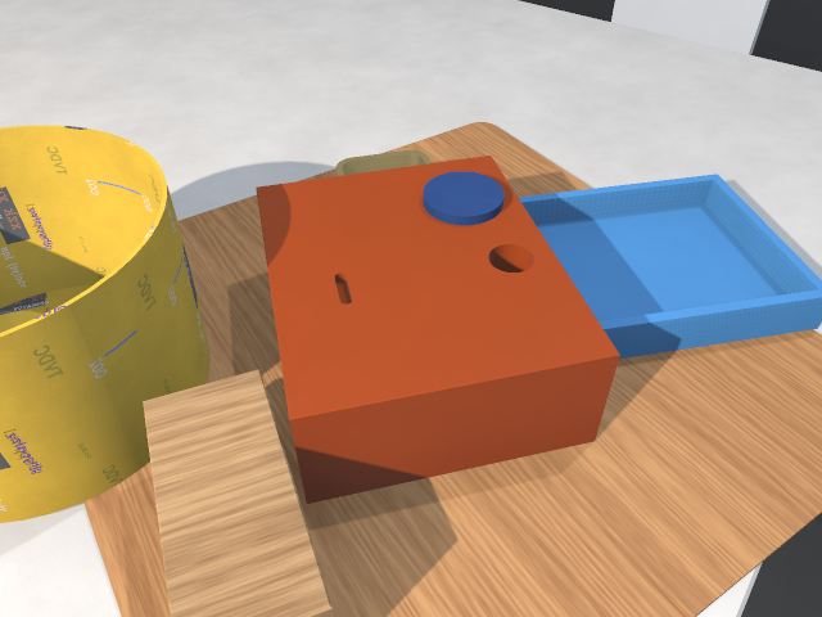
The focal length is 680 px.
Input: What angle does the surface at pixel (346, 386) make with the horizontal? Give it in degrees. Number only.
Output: 0
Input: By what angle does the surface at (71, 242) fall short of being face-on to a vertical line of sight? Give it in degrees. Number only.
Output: 88
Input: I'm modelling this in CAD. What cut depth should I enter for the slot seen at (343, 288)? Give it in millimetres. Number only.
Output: 6
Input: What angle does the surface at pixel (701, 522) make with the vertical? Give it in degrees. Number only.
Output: 90
